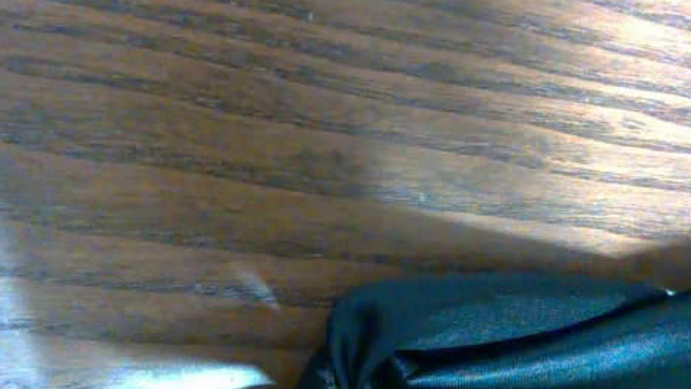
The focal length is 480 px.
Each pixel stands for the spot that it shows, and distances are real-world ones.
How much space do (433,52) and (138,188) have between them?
56 millimetres

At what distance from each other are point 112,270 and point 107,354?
1.6 cm

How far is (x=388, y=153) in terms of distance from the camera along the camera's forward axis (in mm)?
88

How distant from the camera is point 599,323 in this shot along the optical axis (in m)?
0.107

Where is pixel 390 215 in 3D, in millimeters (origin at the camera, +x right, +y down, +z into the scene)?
(9, 4, 92)

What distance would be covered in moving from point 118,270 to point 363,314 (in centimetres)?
4.5

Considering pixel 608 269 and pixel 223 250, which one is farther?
pixel 608 269

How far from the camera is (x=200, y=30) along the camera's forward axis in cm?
7.4

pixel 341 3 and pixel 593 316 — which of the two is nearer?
pixel 341 3

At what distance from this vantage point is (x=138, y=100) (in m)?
0.075

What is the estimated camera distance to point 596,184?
102mm

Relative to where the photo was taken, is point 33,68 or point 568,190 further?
point 568,190

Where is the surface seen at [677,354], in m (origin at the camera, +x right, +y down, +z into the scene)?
(0.083, 0.040, 0.116)

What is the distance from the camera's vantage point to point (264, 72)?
78 millimetres

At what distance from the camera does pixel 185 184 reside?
0.264 ft

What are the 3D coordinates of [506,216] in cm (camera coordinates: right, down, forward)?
(3.4, 0.5, 9.9)

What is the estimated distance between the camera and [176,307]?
8.6cm

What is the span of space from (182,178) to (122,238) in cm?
1.5

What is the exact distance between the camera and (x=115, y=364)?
8.6cm

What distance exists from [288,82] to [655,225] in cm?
9.1

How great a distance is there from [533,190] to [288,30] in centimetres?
5.8
